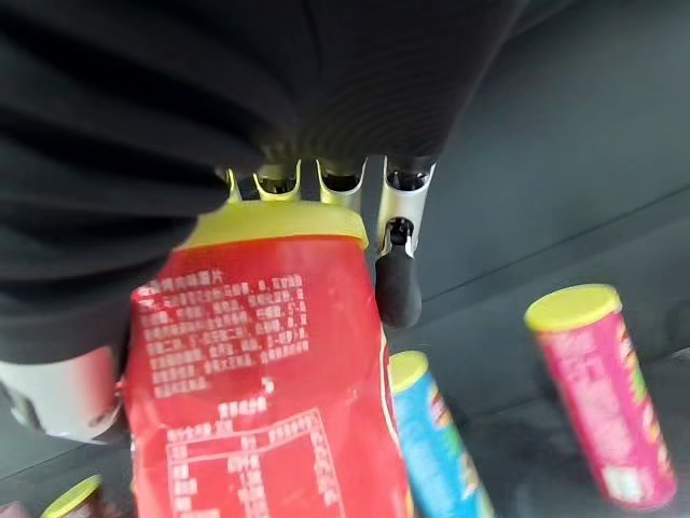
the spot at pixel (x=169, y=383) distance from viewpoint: 7.9 cm
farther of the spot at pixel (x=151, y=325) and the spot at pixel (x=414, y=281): the spot at pixel (x=414, y=281)
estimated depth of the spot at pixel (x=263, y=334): 8.4 cm
